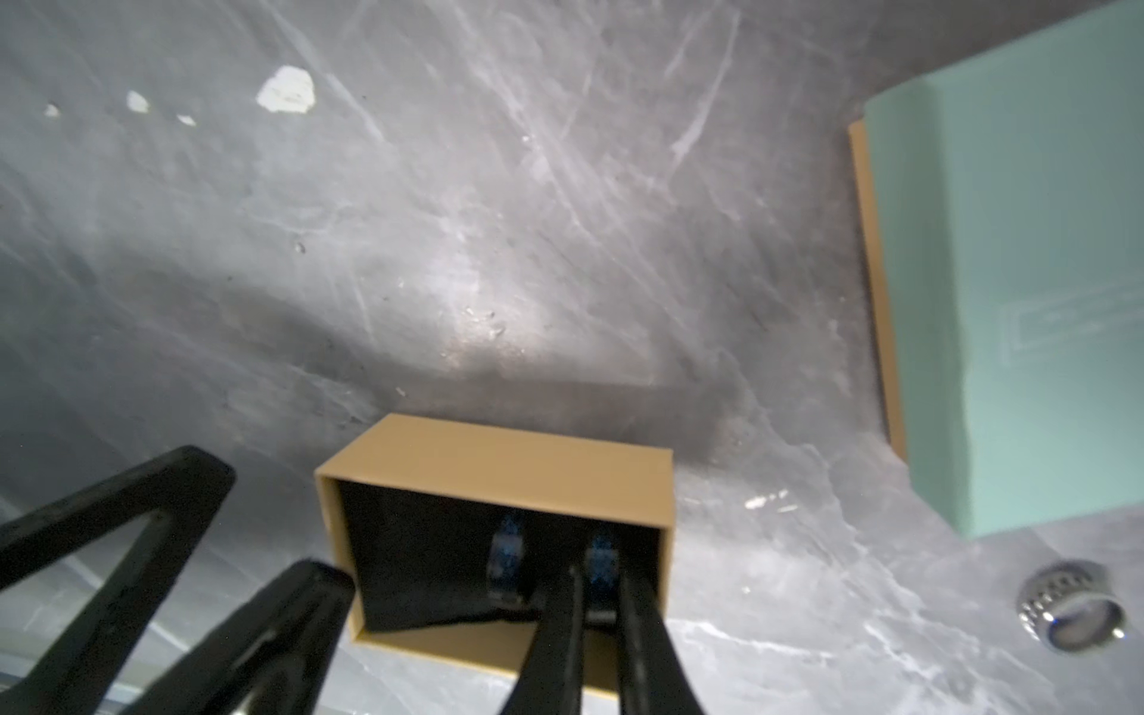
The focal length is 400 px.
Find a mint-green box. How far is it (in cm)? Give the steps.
Pixel: (1022, 277)
Edge pixels: (997, 49), (997, 531)
Apparent size = 531 - 49 = 482 px
Actual size ≈ 7.8 cm
Distance from the camera = focal length * actual size / apparent size = 400 * 7.8 / 482 = 6.5 cm
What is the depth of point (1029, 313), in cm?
6.5
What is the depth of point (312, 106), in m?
0.088
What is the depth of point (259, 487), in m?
0.121
